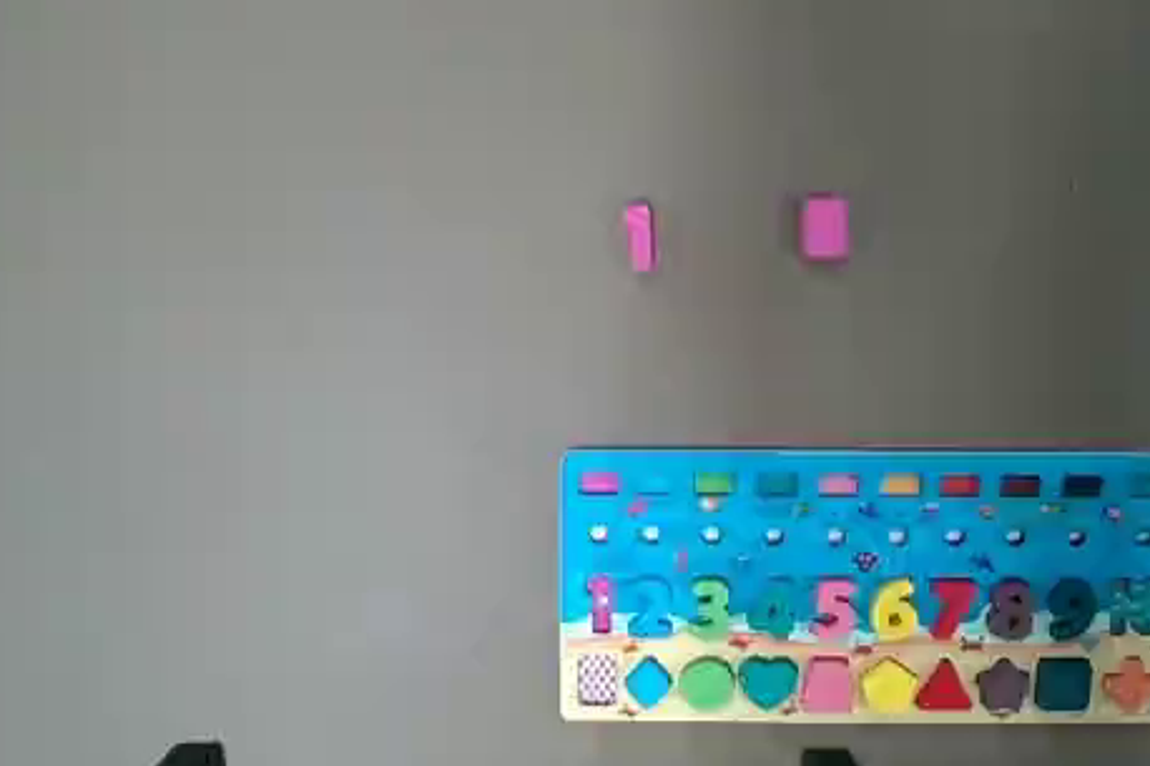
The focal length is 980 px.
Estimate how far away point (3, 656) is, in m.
0.635
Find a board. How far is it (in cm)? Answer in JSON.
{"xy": [922, 581], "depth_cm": 61.6}
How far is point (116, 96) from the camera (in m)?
0.570
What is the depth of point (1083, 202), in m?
0.575
